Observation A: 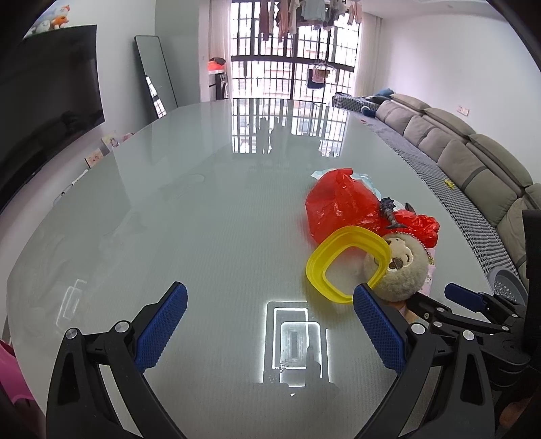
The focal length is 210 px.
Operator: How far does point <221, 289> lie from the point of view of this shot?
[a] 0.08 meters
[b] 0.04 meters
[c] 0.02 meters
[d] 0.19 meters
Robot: d
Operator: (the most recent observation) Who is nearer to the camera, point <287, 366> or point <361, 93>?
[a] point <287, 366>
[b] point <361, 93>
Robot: a
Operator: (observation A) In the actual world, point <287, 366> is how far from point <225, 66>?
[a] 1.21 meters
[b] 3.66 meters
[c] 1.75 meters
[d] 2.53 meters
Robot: b
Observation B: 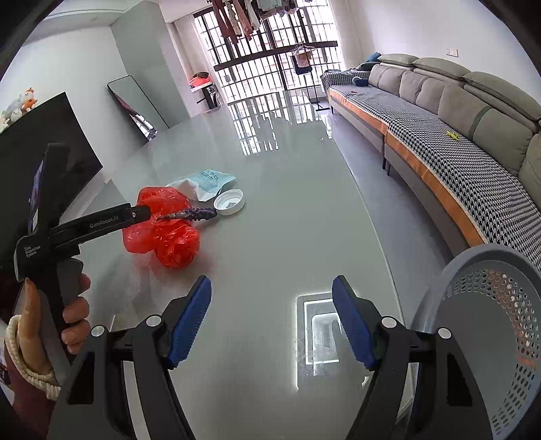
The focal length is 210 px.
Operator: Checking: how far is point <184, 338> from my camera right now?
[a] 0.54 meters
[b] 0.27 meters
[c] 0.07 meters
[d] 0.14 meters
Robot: c
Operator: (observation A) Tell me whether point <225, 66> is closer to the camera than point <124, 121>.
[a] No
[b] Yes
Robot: a
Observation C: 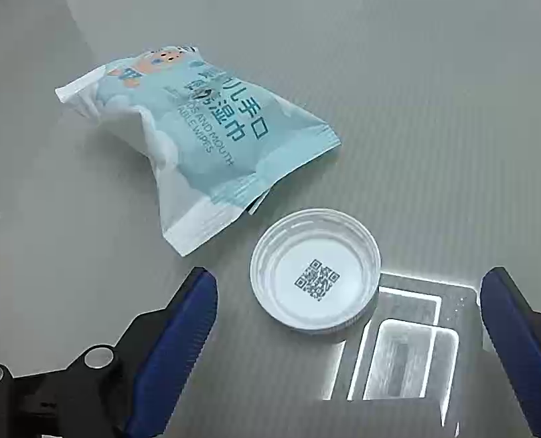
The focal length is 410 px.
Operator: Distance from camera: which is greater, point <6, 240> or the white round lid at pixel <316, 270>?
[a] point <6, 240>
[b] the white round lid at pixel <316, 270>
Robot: a
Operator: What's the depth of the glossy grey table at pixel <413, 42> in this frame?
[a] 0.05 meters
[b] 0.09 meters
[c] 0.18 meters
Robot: c
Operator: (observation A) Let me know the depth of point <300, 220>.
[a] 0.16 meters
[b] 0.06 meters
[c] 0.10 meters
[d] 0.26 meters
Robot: d
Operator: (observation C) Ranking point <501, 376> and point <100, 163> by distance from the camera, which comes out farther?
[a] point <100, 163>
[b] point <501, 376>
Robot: a
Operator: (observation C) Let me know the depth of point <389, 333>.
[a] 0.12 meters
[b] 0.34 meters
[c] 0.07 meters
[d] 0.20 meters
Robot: a
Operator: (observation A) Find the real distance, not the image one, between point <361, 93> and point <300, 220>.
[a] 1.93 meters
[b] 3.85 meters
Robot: b
